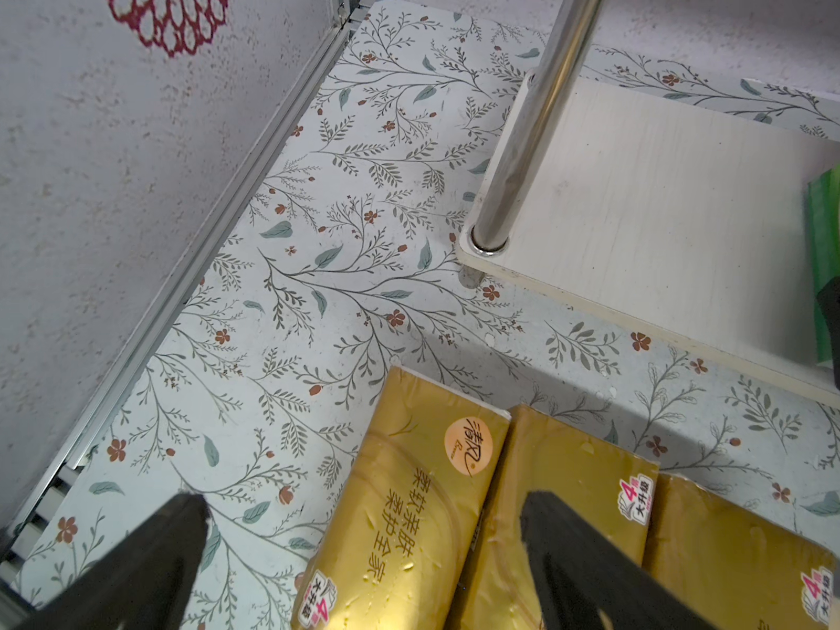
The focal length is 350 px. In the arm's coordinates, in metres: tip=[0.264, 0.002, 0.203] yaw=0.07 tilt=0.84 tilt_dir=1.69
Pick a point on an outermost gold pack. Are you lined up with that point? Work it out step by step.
Outermost gold pack: at (381, 574)
Going straight down, the gripper lands at: (386, 482)
Error right in the picture ≈ -0.003 m
Error up in the picture ≈ -0.042 m
Picture right, in the arm's axes = (cos(yaw), sin(yaw)) = (cos(0.07), sin(0.07)) = (0.998, 0.070)
Picture up, in the arm's axes = (-sin(yaw), cos(yaw)) = (-0.070, 0.998)
Move = error right × picture right + error up × picture up = -0.003 × (0.998, 0.070) + (-0.042) × (-0.070, 0.998) = (0.000, -0.042) m
New position = tip + move = (0.264, 0.002) + (0.000, -0.042) = (0.264, -0.040) m
Distance to move = √(0.000² + (-0.042)²) = 0.042 m
Lined up (within 0.02 m)? 0.042 ≥ 0.02, so no
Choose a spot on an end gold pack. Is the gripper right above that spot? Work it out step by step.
End gold pack: at (749, 574)
Going straight down, the gripper lands at: (386, 482)
Error right in the picture ≈ 0.189 m
Error up in the picture ≈ -0.040 m
Picture right, in the arm's axes = (cos(yaw), sin(yaw)) = (cos(0.07), sin(0.07)) = (0.998, 0.070)
Picture up, in the arm's axes = (-sin(yaw), cos(yaw)) = (-0.070, 0.998)
Move = error right × picture right + error up × picture up = 0.189 × (0.998, 0.070) + (-0.040) × (-0.070, 0.998) = (0.191, -0.027) m
New position = tip + move = (0.264, 0.002) + (0.191, -0.027) = (0.455, -0.025) m
Distance to move = √(0.191² + (-0.027)²) = 0.193 m
Lined up (within 0.02 m)? 0.193 ≥ 0.02, so no
